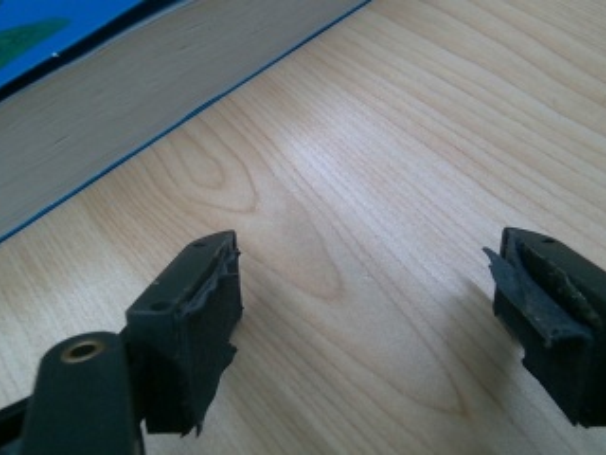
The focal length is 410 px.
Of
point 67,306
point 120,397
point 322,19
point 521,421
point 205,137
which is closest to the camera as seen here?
point 120,397

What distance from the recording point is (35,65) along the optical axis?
0.327ft

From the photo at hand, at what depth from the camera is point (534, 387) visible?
0.092m

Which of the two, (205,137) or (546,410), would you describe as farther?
(205,137)

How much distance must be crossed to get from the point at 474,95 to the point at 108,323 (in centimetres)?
13.4

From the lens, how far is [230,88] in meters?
0.147

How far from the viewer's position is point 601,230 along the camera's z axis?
0.364ft

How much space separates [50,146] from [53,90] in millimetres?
16

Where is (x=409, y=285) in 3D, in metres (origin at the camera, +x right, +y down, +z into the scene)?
(0.028, 0.015, 0.107)

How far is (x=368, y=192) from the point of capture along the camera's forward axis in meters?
0.123

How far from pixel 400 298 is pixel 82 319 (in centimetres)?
8.1

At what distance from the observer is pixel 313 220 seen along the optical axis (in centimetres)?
11.9

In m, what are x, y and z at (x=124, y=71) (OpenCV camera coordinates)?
(-0.048, -0.043, 0.116)

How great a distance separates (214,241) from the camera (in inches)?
3.39

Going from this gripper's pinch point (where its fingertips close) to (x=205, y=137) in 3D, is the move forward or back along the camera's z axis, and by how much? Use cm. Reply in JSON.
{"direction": "forward", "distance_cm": 2.6}

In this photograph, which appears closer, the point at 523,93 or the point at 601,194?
the point at 601,194

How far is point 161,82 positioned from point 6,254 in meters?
0.065

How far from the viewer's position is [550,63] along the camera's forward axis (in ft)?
0.479

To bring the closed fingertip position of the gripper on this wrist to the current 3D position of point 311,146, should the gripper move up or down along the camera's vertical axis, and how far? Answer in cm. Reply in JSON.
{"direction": "up", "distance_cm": 3.2}

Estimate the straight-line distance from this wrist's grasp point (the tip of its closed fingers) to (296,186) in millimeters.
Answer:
30

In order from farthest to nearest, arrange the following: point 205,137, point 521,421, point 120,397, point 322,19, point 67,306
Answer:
1. point 322,19
2. point 205,137
3. point 67,306
4. point 521,421
5. point 120,397

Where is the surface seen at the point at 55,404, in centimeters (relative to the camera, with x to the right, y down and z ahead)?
(-3.0, 2.2, 5.3)

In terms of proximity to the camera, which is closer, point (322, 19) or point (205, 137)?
point (205, 137)

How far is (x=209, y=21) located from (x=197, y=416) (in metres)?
0.108

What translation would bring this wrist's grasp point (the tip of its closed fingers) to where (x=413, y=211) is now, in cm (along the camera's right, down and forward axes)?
(1.5, -1.1, 0.7)

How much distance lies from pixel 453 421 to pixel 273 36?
0.131 metres

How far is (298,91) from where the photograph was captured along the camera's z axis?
0.478 ft
